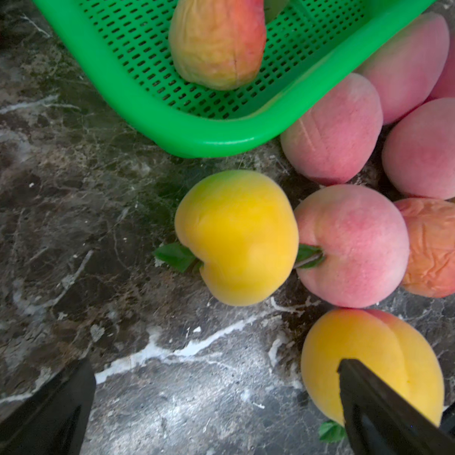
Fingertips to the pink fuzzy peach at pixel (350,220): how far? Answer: 11.8 centimetres
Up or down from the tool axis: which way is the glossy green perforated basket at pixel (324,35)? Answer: up
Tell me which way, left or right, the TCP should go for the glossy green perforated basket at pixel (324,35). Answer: right
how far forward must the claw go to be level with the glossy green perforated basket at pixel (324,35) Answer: 25.9 centimetres
